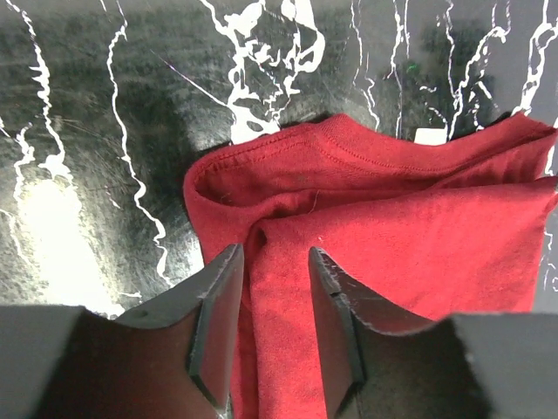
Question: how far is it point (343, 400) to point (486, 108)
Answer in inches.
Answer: Roughly 9.5 in.

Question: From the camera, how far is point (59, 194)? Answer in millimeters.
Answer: The depth is 152 mm.

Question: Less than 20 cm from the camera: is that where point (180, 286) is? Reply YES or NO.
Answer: YES

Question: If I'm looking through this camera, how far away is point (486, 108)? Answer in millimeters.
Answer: Roughly 240 mm from the viewpoint.

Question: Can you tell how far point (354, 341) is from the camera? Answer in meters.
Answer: About 0.068 m from the camera.

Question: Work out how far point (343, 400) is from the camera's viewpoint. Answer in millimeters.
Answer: I'd estimate 77 mm.

